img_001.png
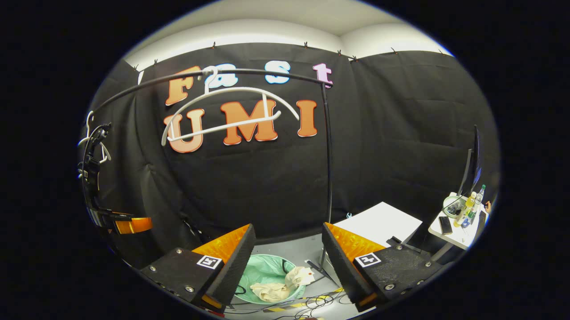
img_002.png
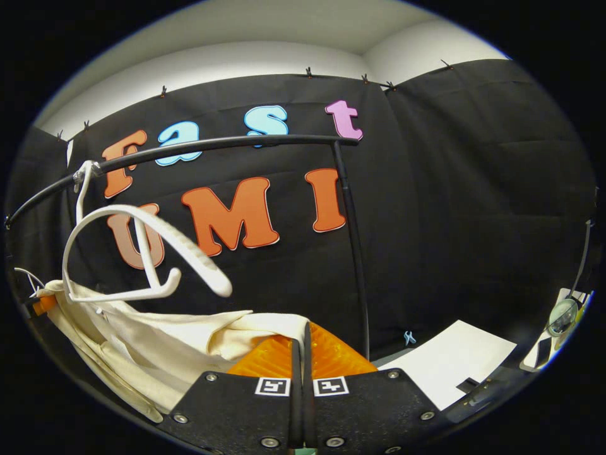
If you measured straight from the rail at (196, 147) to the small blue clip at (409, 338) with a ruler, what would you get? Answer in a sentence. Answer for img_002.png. I'd say 169.0 cm.
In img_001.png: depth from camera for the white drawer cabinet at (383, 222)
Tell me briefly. About 59.3 cm from the camera.
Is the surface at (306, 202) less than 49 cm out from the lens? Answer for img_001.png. No.
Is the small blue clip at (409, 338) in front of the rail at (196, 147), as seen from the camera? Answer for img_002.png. No.
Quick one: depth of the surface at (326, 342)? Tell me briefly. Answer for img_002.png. Estimated at 10.3 cm.
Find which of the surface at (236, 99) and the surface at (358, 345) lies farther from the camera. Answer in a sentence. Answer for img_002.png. I think the surface at (358, 345).
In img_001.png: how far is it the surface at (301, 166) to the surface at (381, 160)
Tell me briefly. Roughly 77.4 cm.
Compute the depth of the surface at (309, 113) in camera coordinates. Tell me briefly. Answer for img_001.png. About 101.5 cm from the camera.
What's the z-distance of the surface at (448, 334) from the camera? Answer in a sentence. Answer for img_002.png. It's 54.3 cm away.
